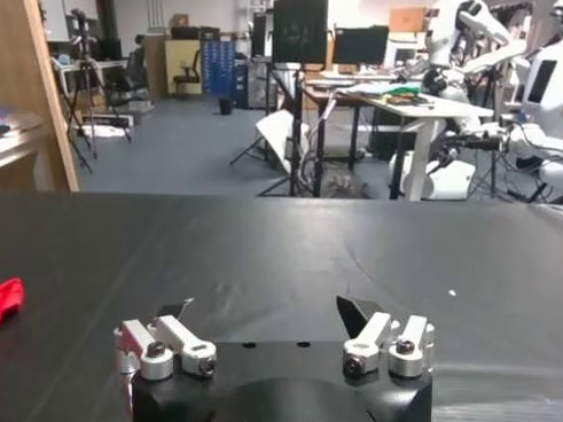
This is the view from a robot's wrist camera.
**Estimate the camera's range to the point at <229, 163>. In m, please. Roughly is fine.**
3.46 m

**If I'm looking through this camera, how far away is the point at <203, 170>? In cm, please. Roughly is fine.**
327 cm

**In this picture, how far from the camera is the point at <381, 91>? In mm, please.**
1725 mm

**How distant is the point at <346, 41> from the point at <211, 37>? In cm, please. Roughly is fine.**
371 cm

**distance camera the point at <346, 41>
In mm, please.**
3570 mm

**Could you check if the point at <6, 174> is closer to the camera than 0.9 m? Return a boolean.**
false

